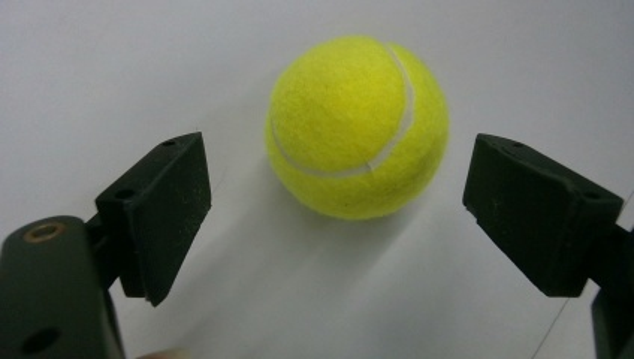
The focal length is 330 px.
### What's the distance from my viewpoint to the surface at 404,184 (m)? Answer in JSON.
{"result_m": 0.101}

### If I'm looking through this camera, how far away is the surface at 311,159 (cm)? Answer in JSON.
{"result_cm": 9.9}

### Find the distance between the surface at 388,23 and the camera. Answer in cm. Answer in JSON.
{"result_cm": 19.9}

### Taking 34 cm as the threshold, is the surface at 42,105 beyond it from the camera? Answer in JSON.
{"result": false}

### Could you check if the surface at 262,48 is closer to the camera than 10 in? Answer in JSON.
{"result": true}

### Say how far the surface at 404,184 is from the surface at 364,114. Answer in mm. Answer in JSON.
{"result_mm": 26}

